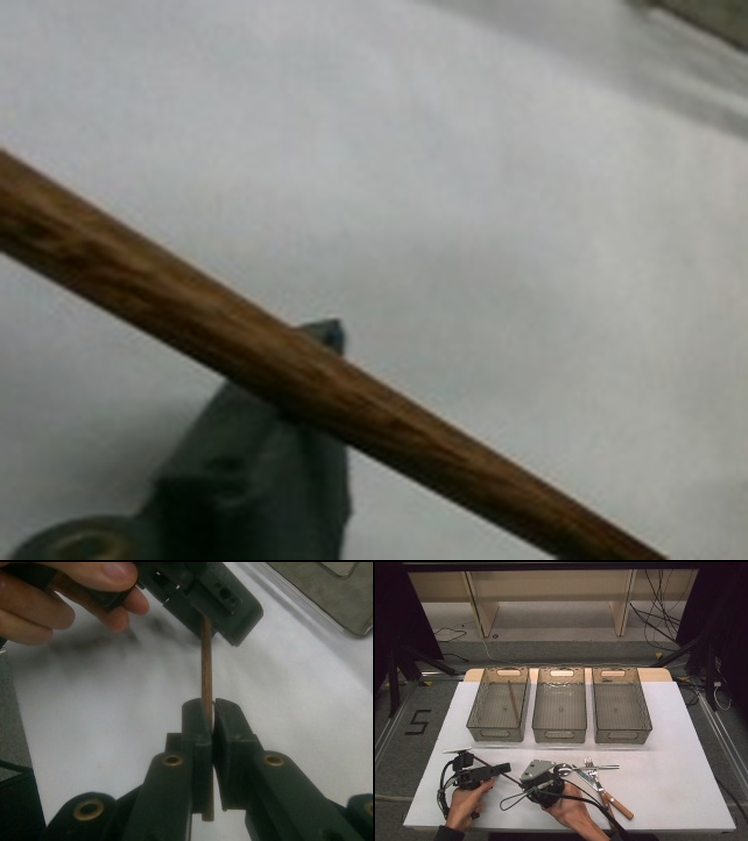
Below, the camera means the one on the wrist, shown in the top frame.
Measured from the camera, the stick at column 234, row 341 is 6.4 cm away.
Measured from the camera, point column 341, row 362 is 6.9 cm away.
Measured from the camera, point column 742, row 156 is 21.2 cm away.
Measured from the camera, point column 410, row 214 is 13.9 cm away.
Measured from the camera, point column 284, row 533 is 6.7 cm away.
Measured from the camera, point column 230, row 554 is 6.3 cm away.
